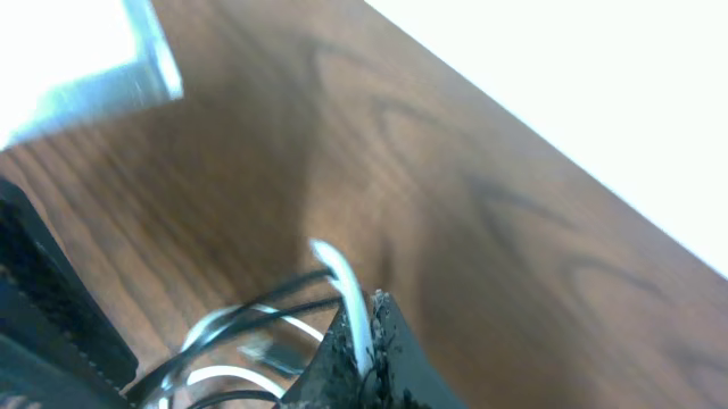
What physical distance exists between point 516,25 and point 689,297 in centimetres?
27.0

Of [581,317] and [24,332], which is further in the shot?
[581,317]

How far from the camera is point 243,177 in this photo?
0.880 ft

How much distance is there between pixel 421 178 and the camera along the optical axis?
11.86 inches

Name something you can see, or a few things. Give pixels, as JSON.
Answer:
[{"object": "white cable", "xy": [340, 280]}]

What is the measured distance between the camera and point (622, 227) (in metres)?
0.325

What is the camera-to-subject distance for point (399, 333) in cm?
7.2

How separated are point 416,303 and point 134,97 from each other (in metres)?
0.215

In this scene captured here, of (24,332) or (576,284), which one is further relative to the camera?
(576,284)

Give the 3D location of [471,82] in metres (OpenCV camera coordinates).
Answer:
(0.108, -0.118, 0.360)

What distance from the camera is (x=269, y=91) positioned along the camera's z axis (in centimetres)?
30.7

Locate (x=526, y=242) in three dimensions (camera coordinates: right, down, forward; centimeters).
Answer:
(13.3, 3.2, 29.6)

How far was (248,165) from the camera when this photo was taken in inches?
10.78

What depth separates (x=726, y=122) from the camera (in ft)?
0.842

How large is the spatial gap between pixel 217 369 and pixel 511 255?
22.2cm

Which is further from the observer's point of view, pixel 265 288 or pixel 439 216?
pixel 439 216

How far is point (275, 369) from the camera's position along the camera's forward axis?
8.65 inches

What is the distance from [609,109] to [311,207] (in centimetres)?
25.3
